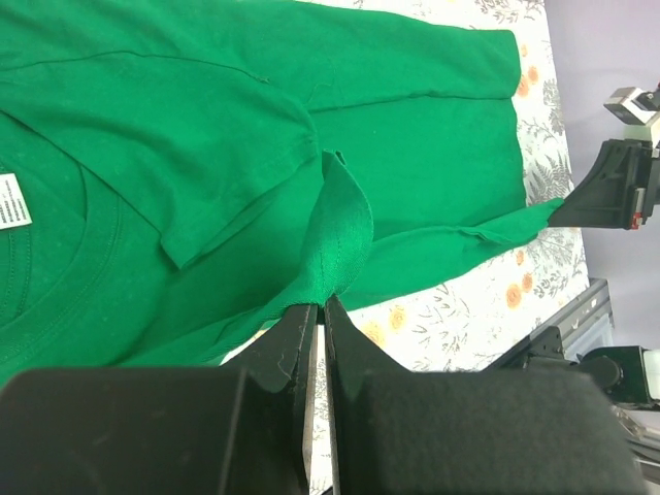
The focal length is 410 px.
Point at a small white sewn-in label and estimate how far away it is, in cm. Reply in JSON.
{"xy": [14, 216], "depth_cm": 23.4}
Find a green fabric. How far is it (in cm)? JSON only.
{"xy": [228, 162], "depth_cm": 30.5}
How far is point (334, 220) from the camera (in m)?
0.155
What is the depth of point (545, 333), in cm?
58.3
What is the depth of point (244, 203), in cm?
31.2
